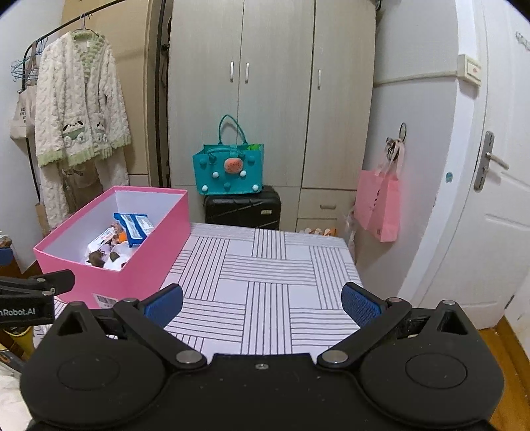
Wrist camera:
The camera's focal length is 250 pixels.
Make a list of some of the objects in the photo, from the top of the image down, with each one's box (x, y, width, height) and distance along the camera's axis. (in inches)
- white door: [238, 0, 76, 188], 38.9 in
- white door: [168, 0, 75, 187], 33.9 in
- white door: [302, 0, 73, 190], 40.7 in
- wooden wardrobe: [168, 0, 207, 231], 39.5 in
- teal felt handbag: [192, 114, 72, 81], 40.0 in
- pink tote bag: [354, 140, 50, 102], 38.1 in
- black suitcase: [204, 185, 77, 45], 43.0 in
- pink box: [34, 187, 156, 121], 12.6 in
- blue snack bag: [114, 213, 40, 34], 17.0 in
- plush toy: [104, 252, 24, 19], 12.7 in

